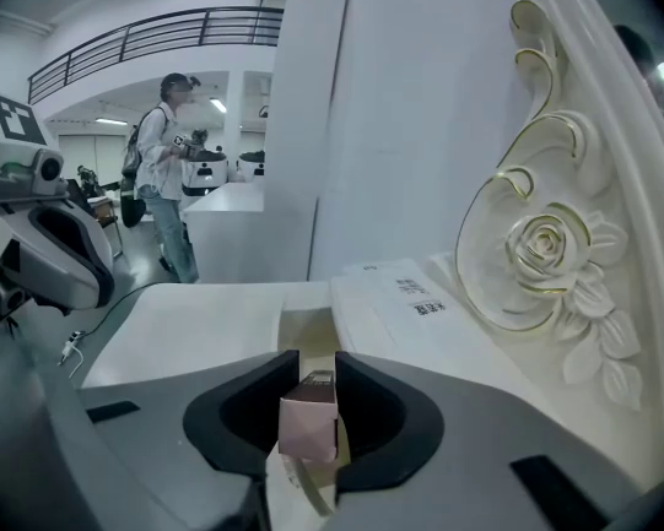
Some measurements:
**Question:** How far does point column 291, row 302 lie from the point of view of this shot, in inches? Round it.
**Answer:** About 7 in.

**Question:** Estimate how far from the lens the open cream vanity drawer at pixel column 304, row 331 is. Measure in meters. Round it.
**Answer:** About 0.18 m.

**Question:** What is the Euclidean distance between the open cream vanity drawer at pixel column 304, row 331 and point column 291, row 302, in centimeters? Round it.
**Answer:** About 3 cm.

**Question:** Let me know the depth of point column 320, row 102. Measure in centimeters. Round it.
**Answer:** About 60 cm.

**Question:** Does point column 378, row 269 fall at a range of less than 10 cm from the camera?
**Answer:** No.

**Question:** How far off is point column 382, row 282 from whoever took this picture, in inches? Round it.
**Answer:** About 8 in.

